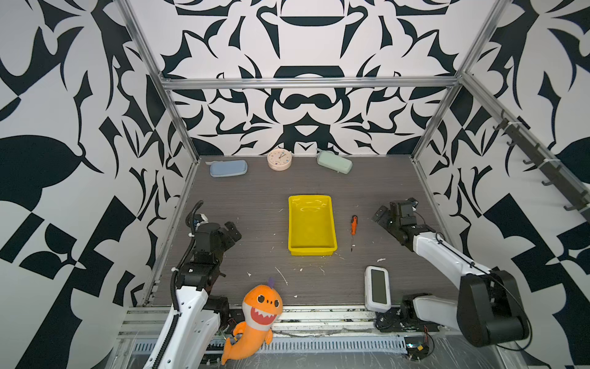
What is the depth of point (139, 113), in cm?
86.8
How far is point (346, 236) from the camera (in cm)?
94.8
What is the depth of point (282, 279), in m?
0.844
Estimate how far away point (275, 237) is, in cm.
95.1
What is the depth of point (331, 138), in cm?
119.7
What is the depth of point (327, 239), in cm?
94.0
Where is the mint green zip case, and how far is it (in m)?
(338, 163), 1.183 m
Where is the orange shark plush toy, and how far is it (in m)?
(262, 304), 0.707 m
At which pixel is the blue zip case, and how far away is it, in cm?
(228, 167), 115.1 cm
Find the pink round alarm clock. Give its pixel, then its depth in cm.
(279, 159), 118.5 cm
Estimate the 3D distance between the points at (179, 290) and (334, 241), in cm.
52.6
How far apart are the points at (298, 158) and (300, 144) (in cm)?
7.0
